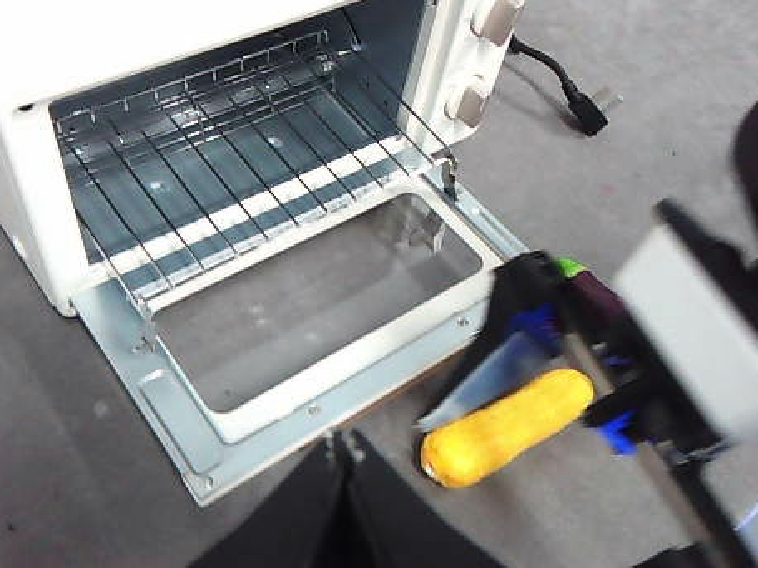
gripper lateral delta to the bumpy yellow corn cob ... 0.072 m to the right.
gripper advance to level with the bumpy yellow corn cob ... 0.286 m.
